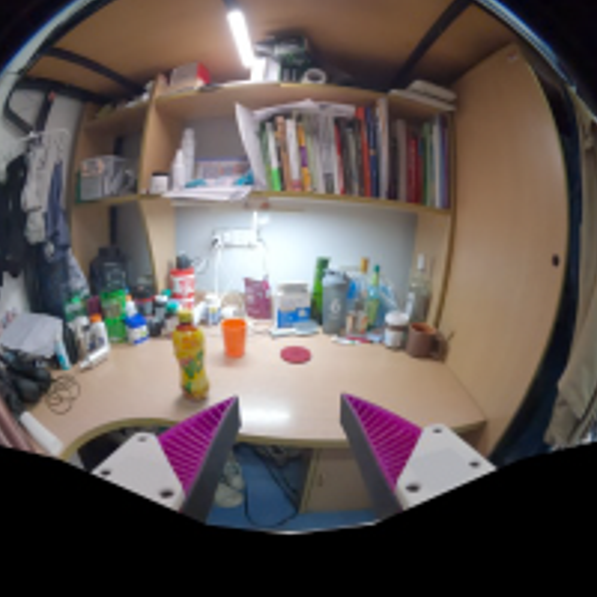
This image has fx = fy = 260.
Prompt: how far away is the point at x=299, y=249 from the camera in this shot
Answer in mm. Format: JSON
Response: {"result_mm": 1118}

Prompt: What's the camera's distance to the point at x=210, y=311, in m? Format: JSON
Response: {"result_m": 0.887}

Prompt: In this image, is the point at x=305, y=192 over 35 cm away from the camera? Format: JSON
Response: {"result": true}

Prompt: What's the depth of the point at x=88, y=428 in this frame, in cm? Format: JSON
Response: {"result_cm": 34.9}

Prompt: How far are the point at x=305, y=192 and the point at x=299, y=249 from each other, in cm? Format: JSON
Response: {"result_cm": 43.3}

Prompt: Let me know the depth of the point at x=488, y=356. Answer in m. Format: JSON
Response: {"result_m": 0.526}

